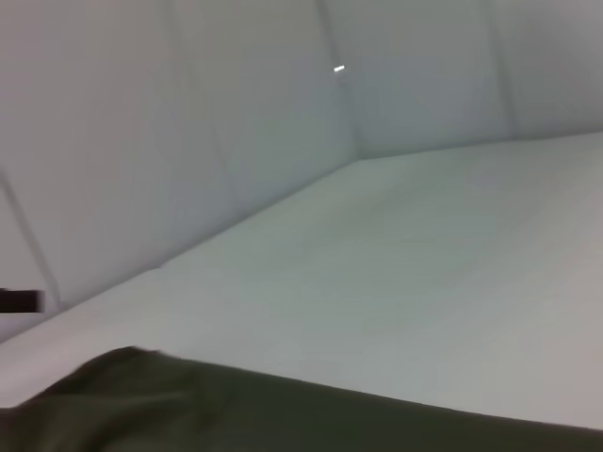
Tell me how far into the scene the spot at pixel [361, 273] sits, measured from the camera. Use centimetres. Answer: 68 cm.
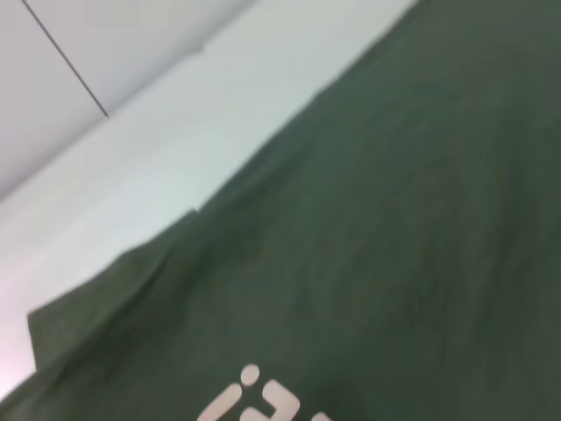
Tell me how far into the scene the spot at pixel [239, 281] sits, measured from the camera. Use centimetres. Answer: 41 cm.
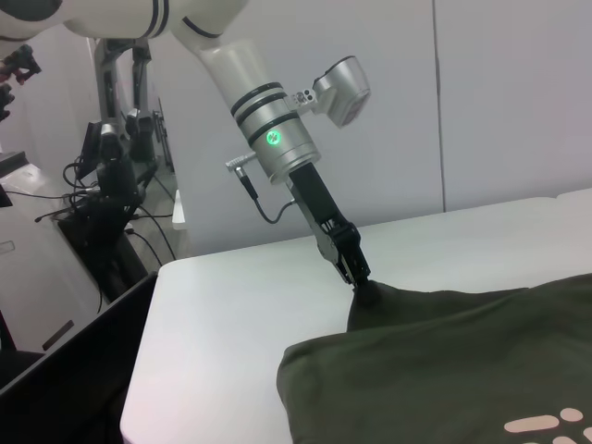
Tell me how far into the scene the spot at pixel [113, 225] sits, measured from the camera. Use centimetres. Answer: 153 cm.
